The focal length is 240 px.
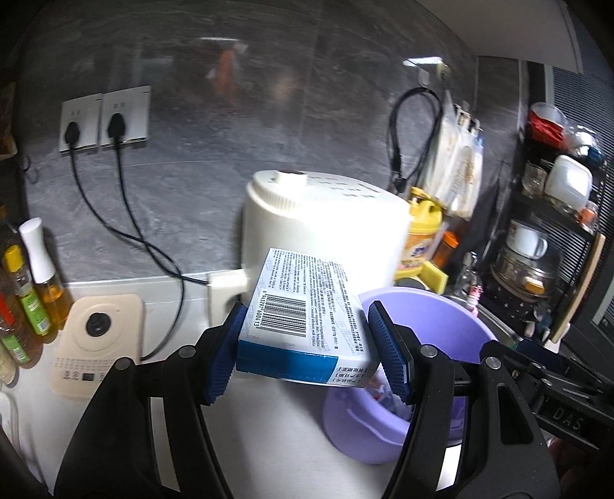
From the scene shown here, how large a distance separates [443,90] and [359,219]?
56.6cm

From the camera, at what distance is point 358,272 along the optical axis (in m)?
0.25

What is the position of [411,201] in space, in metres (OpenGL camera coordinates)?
(0.248, 0.107, -0.512)

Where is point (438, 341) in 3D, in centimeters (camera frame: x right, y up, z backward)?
(17.4, -12.5, -25.8)

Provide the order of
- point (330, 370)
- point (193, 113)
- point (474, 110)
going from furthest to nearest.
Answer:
point (474, 110)
point (193, 113)
point (330, 370)

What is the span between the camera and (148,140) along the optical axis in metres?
0.28

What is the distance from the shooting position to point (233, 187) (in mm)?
384

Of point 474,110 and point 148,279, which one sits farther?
point 474,110

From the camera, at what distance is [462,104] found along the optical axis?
50.8 centimetres

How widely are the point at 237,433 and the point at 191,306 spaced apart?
0.26 m

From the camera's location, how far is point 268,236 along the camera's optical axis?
0.779 ft

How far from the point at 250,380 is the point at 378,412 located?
0.23 meters

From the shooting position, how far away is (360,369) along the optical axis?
9.3 centimetres

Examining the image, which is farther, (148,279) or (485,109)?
(485,109)

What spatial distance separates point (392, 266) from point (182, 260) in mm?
361

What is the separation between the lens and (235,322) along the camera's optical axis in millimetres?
97

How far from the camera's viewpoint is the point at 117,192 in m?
0.29

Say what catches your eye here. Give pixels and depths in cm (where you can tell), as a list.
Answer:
- purple bin (429,334): 26.6 cm
- white air fryer (326,230): 21.7 cm
- cream appliance (96,338)
